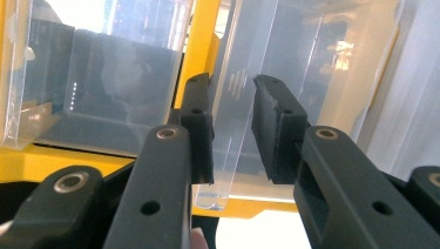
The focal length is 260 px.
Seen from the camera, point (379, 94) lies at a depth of 15.6 centimeters.
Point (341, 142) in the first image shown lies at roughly 7.7 centimeters from the camera.
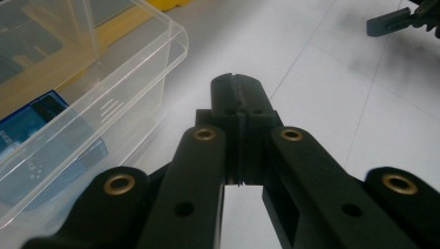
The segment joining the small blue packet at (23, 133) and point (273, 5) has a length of 32.2 centimeters.
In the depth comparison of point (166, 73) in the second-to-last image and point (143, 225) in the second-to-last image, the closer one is point (143, 225) in the second-to-last image.
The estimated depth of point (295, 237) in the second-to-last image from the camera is 21.1 centimeters.
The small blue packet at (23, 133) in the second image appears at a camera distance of 14.8 centimeters.
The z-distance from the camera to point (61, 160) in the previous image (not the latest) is 13.0 centimeters.
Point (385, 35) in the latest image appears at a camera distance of 37.0 centimeters.
